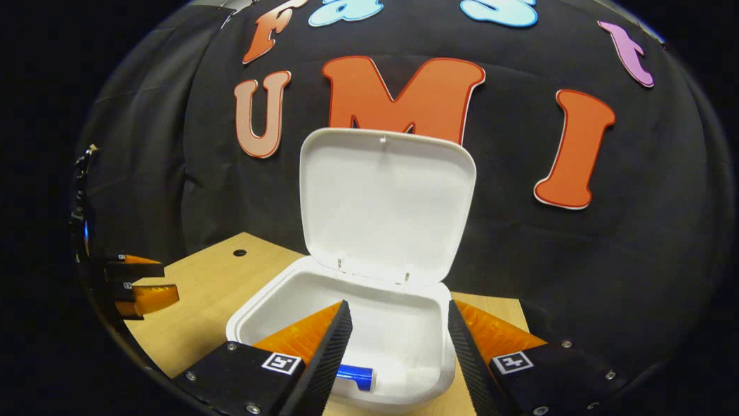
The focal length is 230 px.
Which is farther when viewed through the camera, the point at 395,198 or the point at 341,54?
the point at 341,54

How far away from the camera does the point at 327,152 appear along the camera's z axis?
9.06 inches

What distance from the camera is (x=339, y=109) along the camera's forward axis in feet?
1.467

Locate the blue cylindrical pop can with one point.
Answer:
(355, 376)

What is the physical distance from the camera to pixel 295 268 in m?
0.280

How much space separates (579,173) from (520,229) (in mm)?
200

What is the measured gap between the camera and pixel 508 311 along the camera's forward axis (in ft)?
1.531

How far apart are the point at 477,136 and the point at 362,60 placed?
30.0 centimetres

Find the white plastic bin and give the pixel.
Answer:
(368, 332)

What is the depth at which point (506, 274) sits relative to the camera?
472 millimetres

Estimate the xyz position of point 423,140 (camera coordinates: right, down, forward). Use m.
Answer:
(0.048, -0.071, 0.194)

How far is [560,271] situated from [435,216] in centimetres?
49.5

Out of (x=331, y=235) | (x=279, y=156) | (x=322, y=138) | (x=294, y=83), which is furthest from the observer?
(x=279, y=156)

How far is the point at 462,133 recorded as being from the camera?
37.7 centimetres

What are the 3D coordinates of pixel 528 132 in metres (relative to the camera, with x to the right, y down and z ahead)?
(0.296, -0.166, 0.325)

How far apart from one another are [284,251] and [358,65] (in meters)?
0.678

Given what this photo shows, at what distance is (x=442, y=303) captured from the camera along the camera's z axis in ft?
0.745

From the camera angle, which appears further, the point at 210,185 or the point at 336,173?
the point at 210,185

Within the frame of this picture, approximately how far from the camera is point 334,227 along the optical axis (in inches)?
10.70
